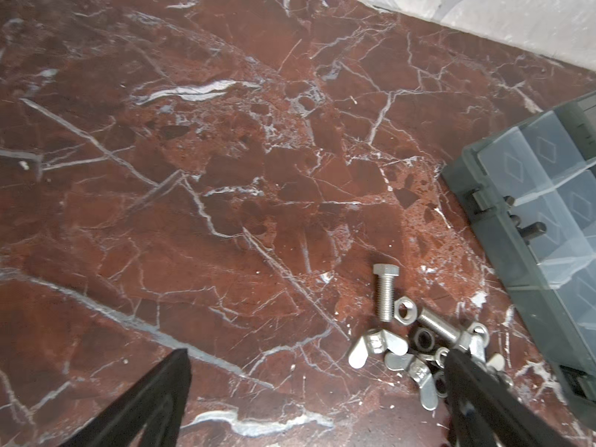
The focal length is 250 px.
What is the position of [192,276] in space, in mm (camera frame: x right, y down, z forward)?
(-92, 44, 232)

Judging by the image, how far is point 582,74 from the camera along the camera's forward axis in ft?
1.235

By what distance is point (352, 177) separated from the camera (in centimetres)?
27.6

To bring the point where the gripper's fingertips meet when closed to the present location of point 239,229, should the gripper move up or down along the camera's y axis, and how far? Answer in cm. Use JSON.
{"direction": "up", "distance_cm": 4.5}

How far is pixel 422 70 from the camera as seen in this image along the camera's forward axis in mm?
329

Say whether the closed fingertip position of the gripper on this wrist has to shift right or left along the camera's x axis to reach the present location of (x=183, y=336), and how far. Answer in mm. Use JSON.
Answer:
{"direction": "left", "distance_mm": 102}

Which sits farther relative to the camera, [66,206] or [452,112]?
[452,112]

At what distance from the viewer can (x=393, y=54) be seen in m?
0.328

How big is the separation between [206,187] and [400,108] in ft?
0.813

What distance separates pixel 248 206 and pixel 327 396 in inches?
7.03

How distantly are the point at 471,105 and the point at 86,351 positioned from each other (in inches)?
19.16

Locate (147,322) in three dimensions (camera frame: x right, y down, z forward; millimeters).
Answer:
(-123, 76, 220)

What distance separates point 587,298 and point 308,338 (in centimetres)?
29.9

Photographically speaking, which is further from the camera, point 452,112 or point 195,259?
point 452,112

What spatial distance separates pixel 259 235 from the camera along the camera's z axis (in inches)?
9.77

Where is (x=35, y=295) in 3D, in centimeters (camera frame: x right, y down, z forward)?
(-20.4, 5.3, 21.6)

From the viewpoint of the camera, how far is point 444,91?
325 millimetres

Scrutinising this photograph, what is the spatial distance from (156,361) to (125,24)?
32.2cm

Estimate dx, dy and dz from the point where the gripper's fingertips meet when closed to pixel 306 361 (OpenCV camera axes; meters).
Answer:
(0.001, 0.065, 0.131)

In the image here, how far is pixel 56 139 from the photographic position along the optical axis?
24.8 cm

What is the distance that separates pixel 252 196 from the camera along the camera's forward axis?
0.842ft

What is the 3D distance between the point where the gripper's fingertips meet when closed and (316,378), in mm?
151

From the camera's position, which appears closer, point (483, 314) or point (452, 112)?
point (483, 314)

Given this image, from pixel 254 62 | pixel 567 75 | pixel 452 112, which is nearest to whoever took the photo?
pixel 254 62

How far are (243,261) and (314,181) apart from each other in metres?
0.106

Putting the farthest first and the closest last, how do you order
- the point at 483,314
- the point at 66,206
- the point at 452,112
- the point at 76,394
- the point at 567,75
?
the point at 567,75 > the point at 452,112 > the point at 483,314 > the point at 66,206 > the point at 76,394

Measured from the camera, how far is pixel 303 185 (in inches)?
10.49
